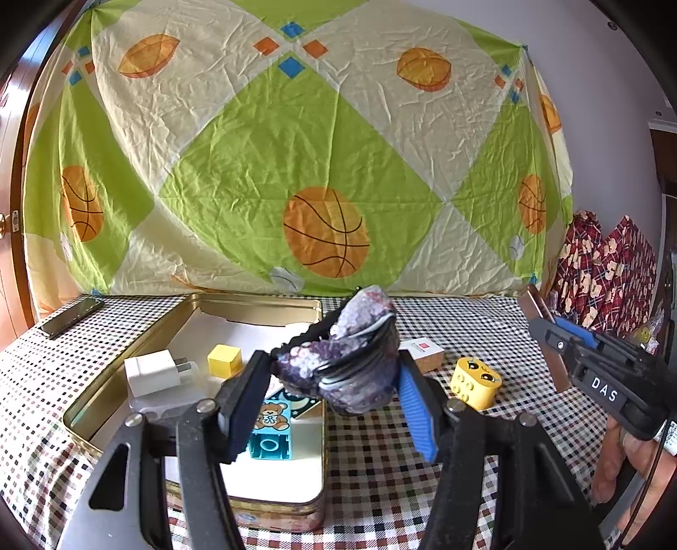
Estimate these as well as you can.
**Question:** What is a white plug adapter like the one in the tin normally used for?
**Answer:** It is used to power or charge electronic devices from a wall socket.

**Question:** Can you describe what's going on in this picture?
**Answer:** A black gripper is holding a crumpled, shiny bundle above a table covered with a checked cloth. Several small items are in and around an open metal tin, and a sheet with a sports ball pattern hangs behind the table. At the right, a person's hand is holding another gripper device.

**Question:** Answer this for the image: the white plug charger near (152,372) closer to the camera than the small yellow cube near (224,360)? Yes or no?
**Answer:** yes

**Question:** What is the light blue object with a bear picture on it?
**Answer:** A toy building block

